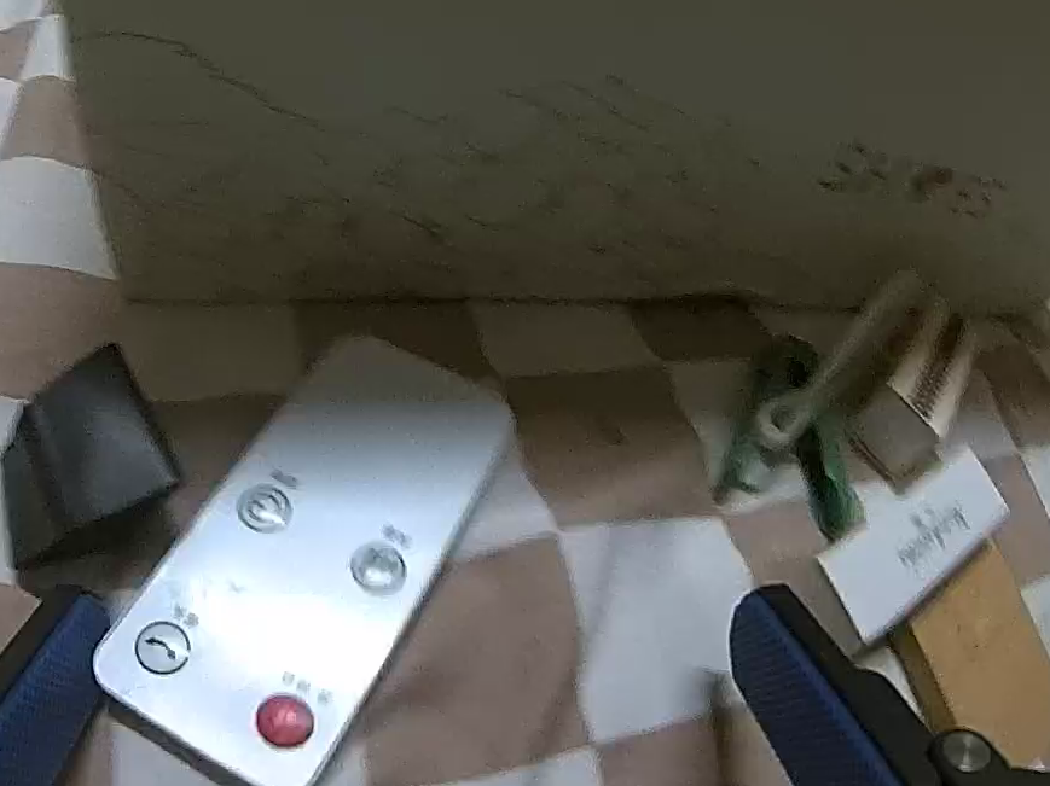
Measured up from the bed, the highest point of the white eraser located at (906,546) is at 2 centimeters.
